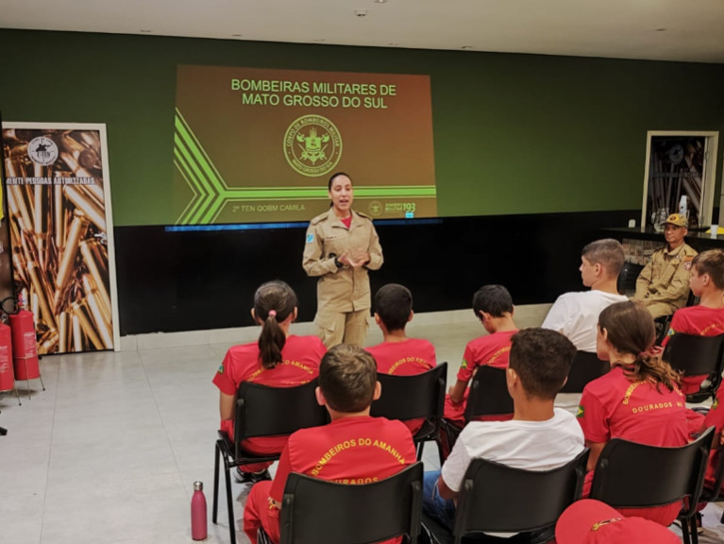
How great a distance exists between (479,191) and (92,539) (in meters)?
6.02

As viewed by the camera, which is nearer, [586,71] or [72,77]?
[72,77]

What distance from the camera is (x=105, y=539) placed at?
2.89m

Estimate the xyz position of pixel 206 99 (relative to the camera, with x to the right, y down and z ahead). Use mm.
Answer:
(-1567, -1725, 6572)

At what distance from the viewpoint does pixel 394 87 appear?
729 cm

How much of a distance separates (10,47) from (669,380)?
610cm

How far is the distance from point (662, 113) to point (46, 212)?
24.1 feet

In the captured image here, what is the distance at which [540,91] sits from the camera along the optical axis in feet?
26.2

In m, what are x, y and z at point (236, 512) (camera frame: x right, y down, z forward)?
(-0.62, 1.19, 3.15)

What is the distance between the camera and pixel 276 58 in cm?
681

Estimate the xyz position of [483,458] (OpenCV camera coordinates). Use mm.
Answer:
(366, 563, 1975)

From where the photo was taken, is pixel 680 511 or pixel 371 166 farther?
pixel 371 166

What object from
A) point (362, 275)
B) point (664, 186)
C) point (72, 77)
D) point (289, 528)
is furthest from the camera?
point (664, 186)

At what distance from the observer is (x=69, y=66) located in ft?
20.1

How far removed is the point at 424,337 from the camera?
23.5 ft

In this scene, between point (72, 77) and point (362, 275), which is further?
point (72, 77)

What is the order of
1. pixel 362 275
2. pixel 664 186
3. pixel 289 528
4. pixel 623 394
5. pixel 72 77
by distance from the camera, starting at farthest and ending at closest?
pixel 664 186 > pixel 72 77 > pixel 362 275 > pixel 623 394 > pixel 289 528

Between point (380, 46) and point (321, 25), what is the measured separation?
1.23m

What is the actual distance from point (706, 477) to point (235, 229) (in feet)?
16.8

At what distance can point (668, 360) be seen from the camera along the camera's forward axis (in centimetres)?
386

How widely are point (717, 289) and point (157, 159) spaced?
4.98 m

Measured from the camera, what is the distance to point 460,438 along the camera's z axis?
6.92 feet

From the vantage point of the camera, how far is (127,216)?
6420 millimetres
